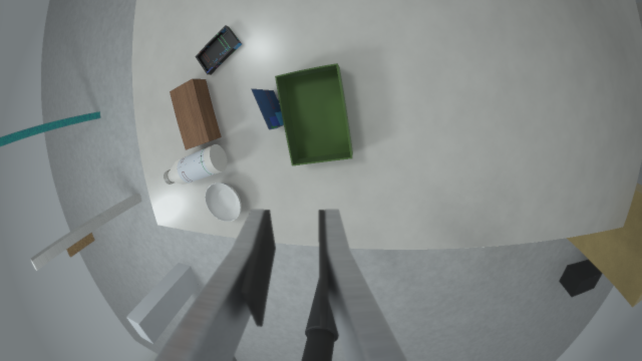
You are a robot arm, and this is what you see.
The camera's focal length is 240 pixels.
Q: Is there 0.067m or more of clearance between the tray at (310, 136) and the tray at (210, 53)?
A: yes
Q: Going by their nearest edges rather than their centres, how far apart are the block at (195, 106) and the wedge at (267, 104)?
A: 0.101m
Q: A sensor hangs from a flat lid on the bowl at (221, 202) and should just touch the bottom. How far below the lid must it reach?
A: 0.020m
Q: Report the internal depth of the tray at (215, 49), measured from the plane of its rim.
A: 0.010m
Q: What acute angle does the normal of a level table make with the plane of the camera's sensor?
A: 69°
